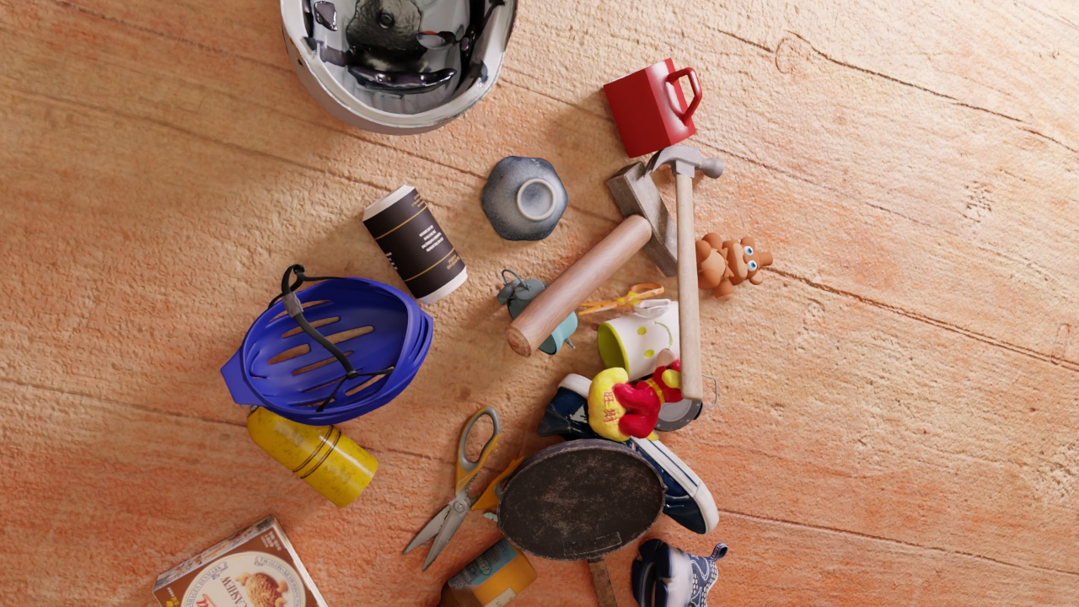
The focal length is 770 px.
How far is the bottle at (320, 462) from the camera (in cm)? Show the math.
Edges: (250, 407), (361, 492)
Actual size across the line of sight ~ 16.1 cm
Apparent size = sqrt((361 - 250)**2 + (492 - 407)**2) = 140 px
Depth = focal length * actual size / apparent size = 770 * 16.1 / 140 = 88.6 cm
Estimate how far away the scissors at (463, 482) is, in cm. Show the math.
Edges: (497, 412), (421, 568)
Actual size across the line of sight ~ 21.7 cm
Apparent size = sqrt((497 - 421)**2 + (568 - 412)**2) = 174 px
Depth = focal length * actual size / apparent size = 770 * 21.7 / 174 = 96.0 cm
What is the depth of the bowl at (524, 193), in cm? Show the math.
Edges: (480, 198), (568, 198)
Actual size across the line of sight ~ 10.7 cm
Apparent size = 568 - 480 = 88 px
Depth = focal length * actual size / apparent size = 770 * 10.7 / 88 = 93.6 cm
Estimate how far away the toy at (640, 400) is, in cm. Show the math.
Edges: (587, 397), (682, 397)
Actual size across the line of sight ~ 11.5 cm
Apparent size = 682 - 587 = 95 px
Depth = focal length * actual size / apparent size = 770 * 11.5 / 95 = 93.2 cm
